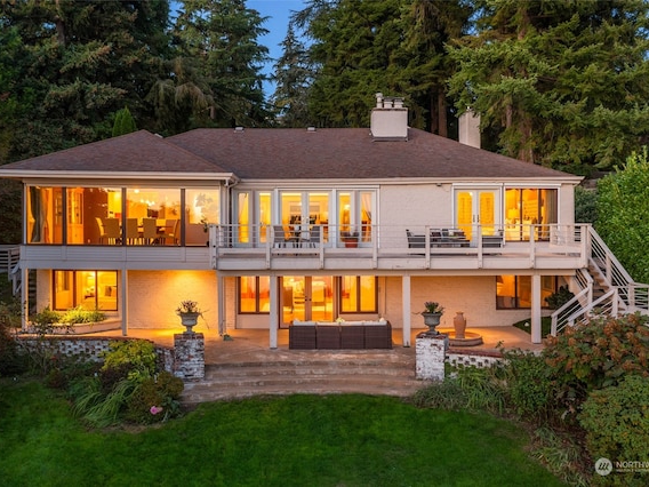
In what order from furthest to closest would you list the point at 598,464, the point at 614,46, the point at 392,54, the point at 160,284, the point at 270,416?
the point at 392,54 > the point at 614,46 > the point at 160,284 > the point at 270,416 > the point at 598,464

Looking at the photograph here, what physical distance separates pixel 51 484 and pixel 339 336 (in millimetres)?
7354

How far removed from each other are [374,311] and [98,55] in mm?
21678

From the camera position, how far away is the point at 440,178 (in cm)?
1604

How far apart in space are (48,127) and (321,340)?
20.8 m

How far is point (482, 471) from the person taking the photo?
875cm

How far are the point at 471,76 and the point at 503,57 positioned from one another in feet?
4.80

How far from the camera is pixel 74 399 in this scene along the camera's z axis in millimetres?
10988

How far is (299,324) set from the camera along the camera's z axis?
45.1ft

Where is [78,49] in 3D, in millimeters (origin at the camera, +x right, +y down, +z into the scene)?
(-13797, -10849, 27593)

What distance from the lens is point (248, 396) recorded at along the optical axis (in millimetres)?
11123

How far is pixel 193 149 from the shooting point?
18.3 m

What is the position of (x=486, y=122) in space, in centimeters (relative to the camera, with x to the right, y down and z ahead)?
(699, -522, 2170)

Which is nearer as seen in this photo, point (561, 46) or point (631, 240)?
point (631, 240)

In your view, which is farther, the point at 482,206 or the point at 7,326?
the point at 482,206

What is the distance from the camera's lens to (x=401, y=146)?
18799 millimetres

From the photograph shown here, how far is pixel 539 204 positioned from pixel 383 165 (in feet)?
17.6

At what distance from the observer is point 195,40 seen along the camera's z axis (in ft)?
117

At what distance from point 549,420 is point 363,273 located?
19.3 feet

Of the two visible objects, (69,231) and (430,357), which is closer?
(430,357)

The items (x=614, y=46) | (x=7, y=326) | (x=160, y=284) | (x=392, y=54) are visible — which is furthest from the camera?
(x=392, y=54)

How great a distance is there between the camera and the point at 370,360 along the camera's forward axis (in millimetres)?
12621

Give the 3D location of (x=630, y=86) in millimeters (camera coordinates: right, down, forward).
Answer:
(12969, -6670, 21400)
